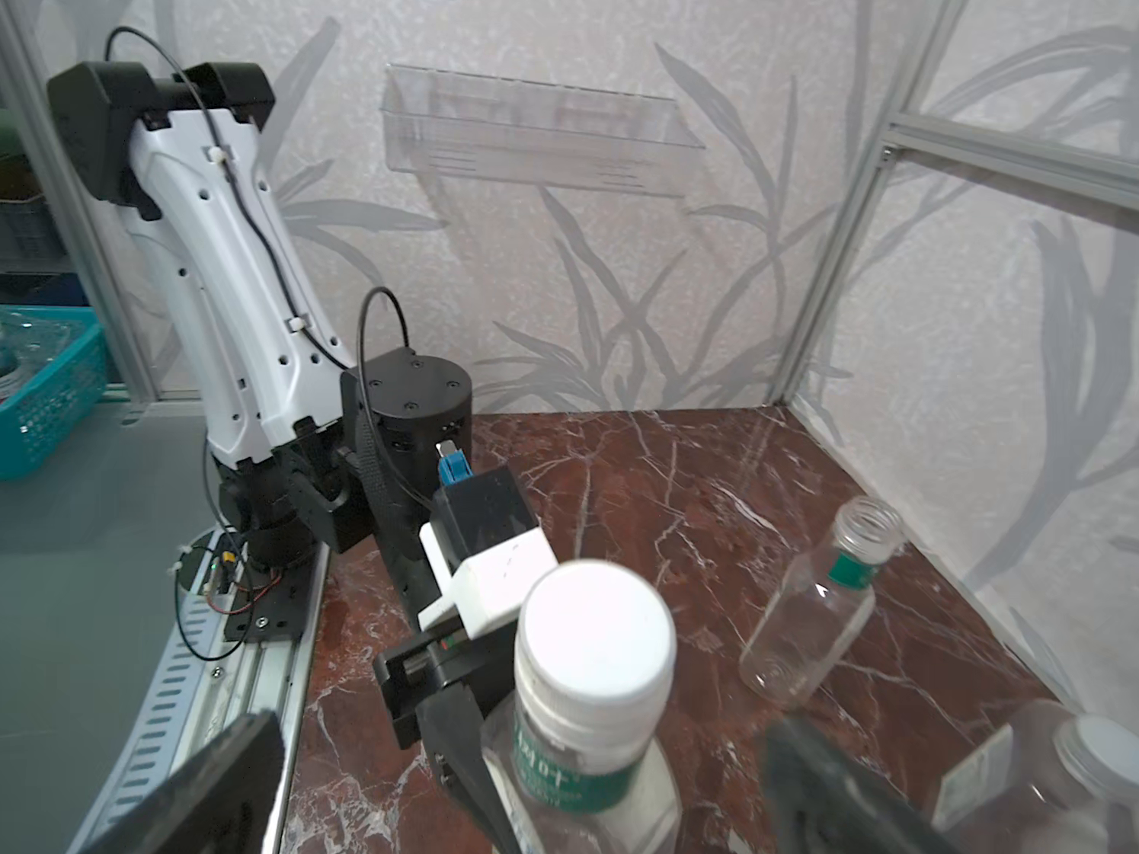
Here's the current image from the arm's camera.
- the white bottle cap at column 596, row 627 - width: 3.7 centimetres
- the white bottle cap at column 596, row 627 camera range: 12.7 centimetres
